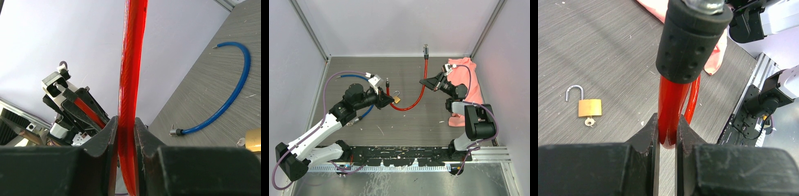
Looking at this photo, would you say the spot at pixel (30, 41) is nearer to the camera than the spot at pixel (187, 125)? No
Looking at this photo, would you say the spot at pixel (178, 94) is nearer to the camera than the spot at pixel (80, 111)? No
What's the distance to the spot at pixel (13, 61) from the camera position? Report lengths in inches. 33.6
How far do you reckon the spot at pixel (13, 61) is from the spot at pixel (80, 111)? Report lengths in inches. 30.4
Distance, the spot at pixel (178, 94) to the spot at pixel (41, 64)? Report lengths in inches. 28.7
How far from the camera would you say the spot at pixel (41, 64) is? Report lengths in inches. 33.7
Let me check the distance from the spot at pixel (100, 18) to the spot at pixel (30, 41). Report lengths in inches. 15.1
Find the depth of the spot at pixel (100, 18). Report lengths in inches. 30.5
